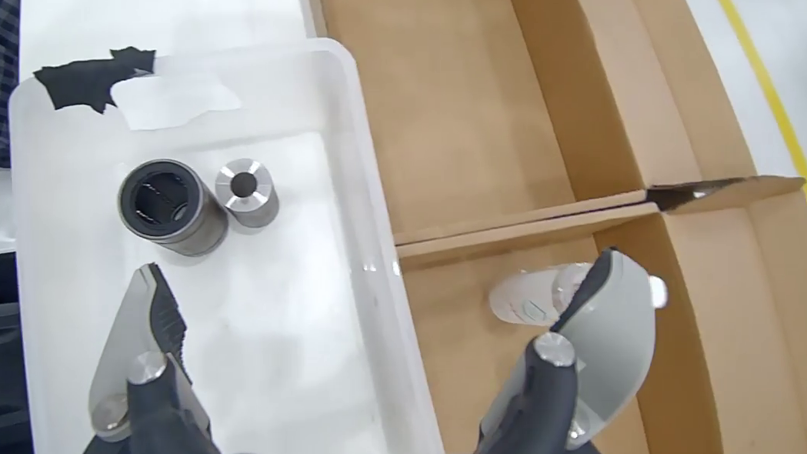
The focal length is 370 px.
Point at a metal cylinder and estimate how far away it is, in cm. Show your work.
Location: (165, 203)
Endpoints: (122, 183), (227, 228)
Span in the image = √((227 - 122)² + (228 - 183)²) = 114 px
True span ≈ 7.3 cm
Distance = focal length × true span / span in the image = 370 × 7.3 / 114 = 23.7 cm
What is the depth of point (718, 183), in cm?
24.4
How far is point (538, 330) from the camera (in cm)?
30.4
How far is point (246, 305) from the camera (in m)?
0.284
